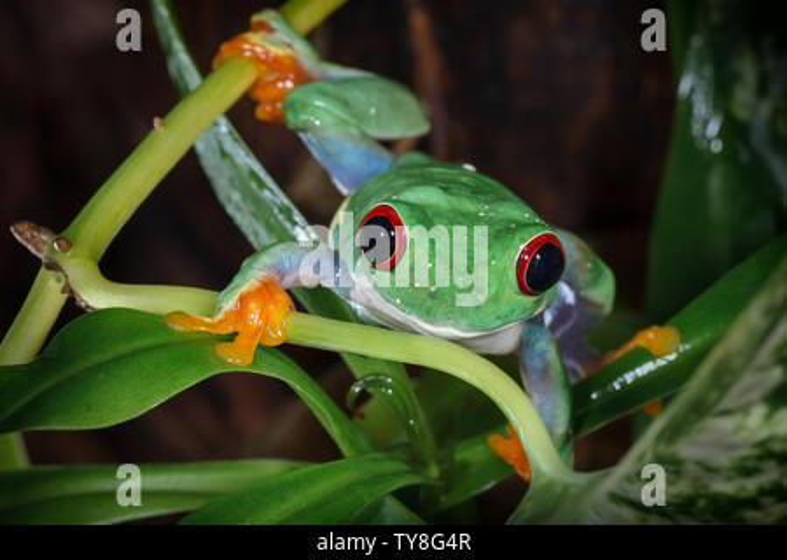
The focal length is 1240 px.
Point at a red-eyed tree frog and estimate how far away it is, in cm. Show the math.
Position in the image: (411, 238)
Opposite edges: (219, 60), (583, 371)
Size in the image = sqrt((583 - 219)**2 + (371 - 60)**2) = 479 px
Real size ~ 4.8 cm
Depth = focal length * real size / size in the image = 1240 * 4.8 / 479 = 12.4 cm
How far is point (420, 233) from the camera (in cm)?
11.6
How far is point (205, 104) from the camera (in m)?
0.128
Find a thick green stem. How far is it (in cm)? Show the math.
Position in the image: (347, 342)
Opposite edges: (53, 258), (578, 478)
Size in the image = sqrt((578 - 53)**2 + (478 - 258)**2) = 569 px
Real size ~ 5.2 cm
Depth = focal length * real size / size in the image = 1240 * 5.2 / 569 = 11.3 cm
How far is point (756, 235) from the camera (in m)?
0.152
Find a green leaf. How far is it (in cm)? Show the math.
Position in the image: (312, 494)
Opposite edges: (184, 520), (427, 478)
Size in the image = sqrt((427 - 184)**2 + (520 - 478)**2) = 247 px
Real size ~ 2.3 cm
Depth = focal length * real size / size in the image = 1240 * 2.3 / 247 = 11.5 cm
